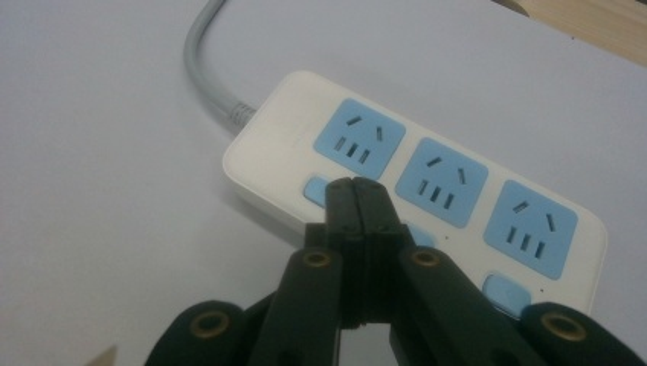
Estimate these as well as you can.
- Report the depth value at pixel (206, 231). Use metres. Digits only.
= 0.168
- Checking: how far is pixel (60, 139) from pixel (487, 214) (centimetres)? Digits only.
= 22.5
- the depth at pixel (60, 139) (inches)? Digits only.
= 7.2
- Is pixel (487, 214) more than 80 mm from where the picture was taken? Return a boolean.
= true
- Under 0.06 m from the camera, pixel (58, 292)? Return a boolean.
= false
